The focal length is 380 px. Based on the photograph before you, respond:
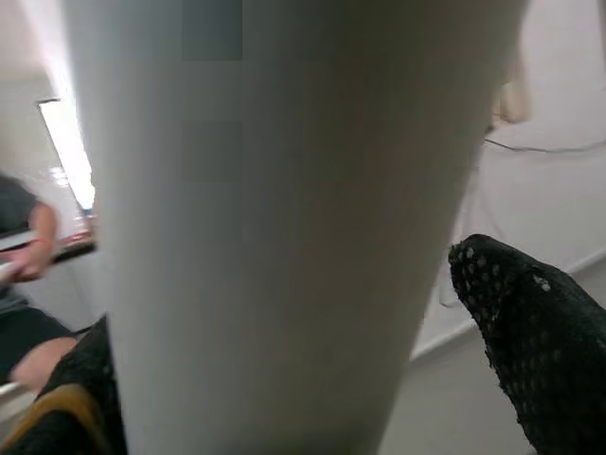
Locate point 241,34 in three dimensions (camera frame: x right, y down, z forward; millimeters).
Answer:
(-6, -19, 38)

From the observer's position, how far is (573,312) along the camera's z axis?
64mm

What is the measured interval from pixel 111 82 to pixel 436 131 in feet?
0.178

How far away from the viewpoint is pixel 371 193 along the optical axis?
0.043 m

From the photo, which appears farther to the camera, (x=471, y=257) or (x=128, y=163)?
(x=471, y=257)

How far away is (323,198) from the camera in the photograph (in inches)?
1.67

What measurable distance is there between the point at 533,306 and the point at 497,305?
0.011m

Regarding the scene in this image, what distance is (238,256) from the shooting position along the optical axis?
45 millimetres

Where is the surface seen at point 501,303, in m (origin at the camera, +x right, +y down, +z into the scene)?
(0.040, 0.016, 0.077)

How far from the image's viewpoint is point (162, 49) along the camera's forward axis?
58mm

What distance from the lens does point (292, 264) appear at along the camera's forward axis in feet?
0.148

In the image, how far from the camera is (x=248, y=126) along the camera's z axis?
4.1 cm

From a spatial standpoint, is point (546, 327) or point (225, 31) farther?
point (546, 327)

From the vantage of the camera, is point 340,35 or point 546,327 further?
point 546,327

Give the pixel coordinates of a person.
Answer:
[25, 275]

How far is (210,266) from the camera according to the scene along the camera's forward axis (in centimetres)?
4.6

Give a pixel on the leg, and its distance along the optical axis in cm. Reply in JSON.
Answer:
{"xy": [275, 227], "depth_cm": 4.4}

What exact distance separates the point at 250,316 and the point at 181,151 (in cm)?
2.9
